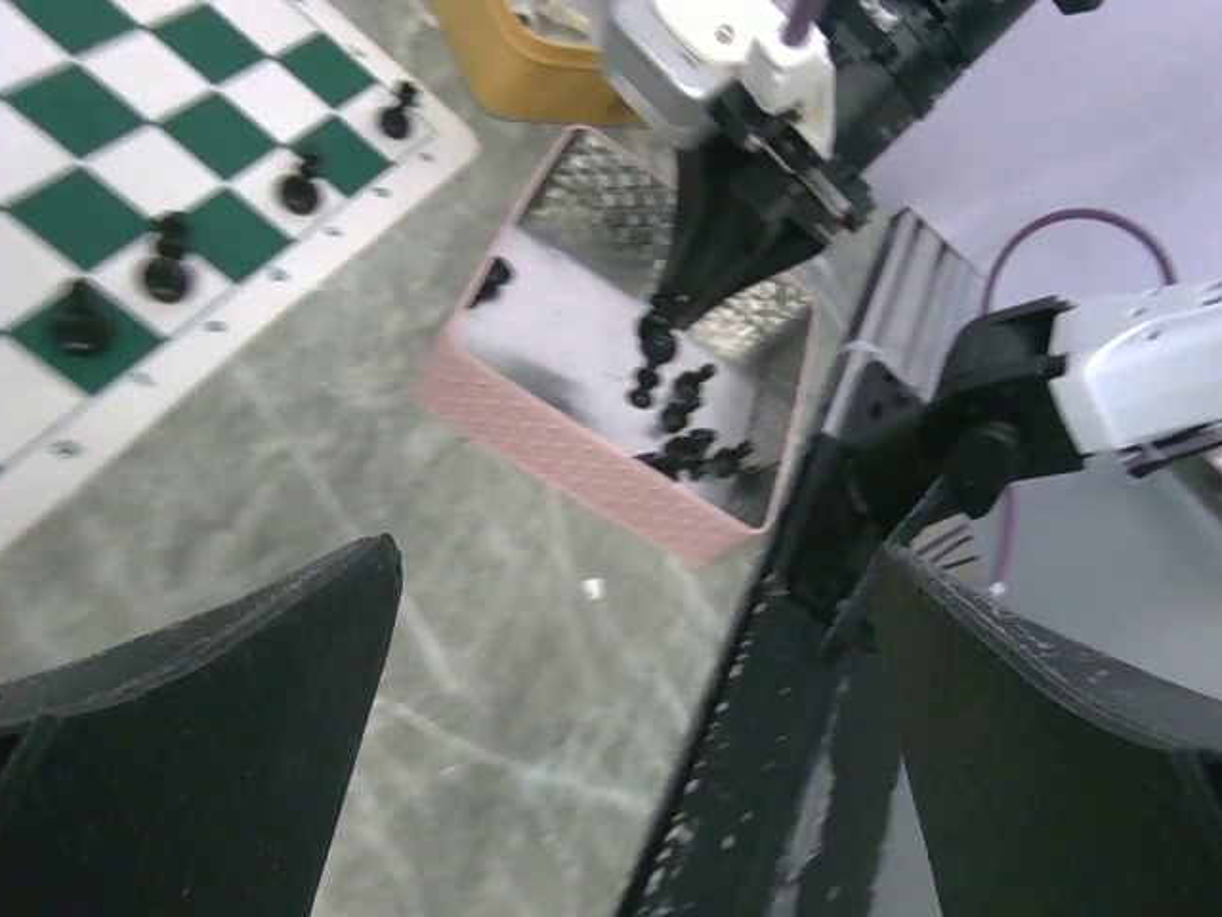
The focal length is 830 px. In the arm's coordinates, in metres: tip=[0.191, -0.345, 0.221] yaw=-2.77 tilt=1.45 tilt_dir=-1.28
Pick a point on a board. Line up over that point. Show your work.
Board: pixel (69, 119)
Spot straight below the gripper: (338, 752)
Error right in the picture ≈ -0.158 m
Error up in the picture ≈ 0.225 m
Picture right, in the arm's axes = (cos(yaw), sin(yaw)) = (cos(-2.77), sin(-2.77)) = (-0.932, -0.363)
Picture up, in the arm's axes = (-sin(yaw), cos(yaw)) = (0.363, -0.932)
Move = error right · picture right + error up · picture up = -0.158 · (-0.932, -0.363) + 0.225 · (0.363, -0.932) = (0.229, -0.152) m
Target = tip + move = (0.191, -0.345) + (0.229, -0.152) = (0.420, -0.497) m
Distance to move = √(0.229² + (-0.152)²) = 0.275 m
Lined up to begin with (within 0.02 m)? 0.275 ≥ 0.02, so no
